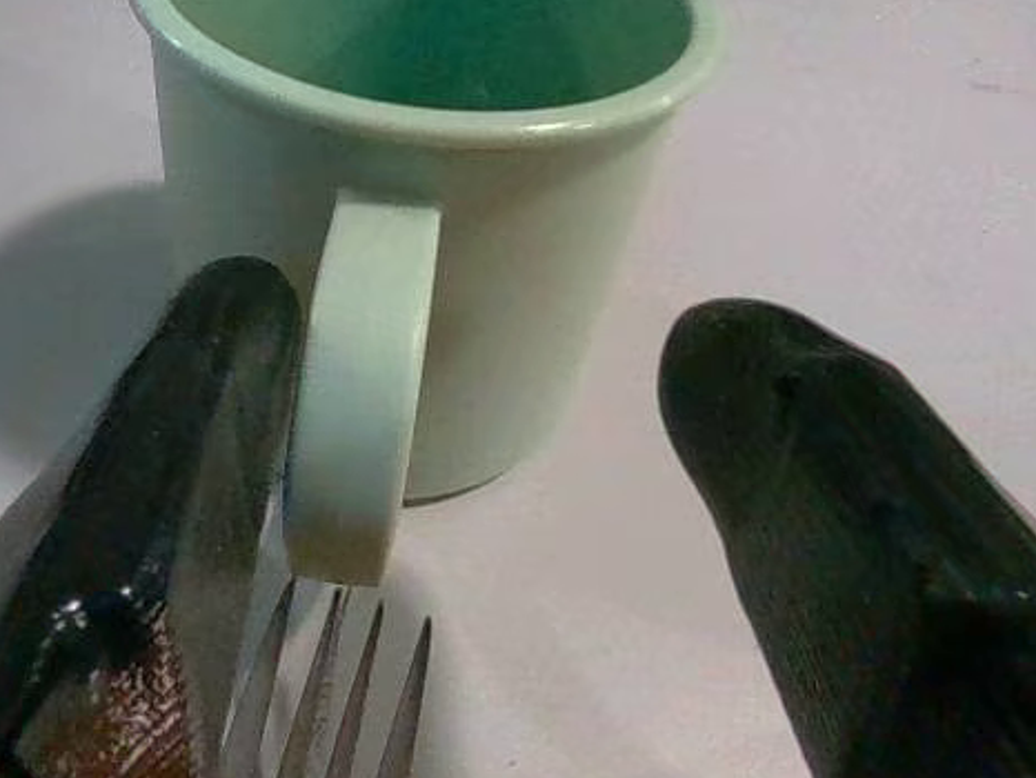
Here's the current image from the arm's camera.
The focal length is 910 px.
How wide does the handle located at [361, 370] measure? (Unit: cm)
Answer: My estimate is 1.2 centimetres.
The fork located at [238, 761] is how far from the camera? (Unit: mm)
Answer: 117 millimetres or so.
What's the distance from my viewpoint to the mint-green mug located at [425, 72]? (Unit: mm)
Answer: 190 millimetres.
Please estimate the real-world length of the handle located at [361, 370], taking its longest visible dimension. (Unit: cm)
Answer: It comes to about 4.4 centimetres.
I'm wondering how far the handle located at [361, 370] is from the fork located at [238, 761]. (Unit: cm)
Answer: roughly 6.1 centimetres
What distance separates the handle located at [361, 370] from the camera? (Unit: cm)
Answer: It's roughly 9.4 centimetres from the lens.
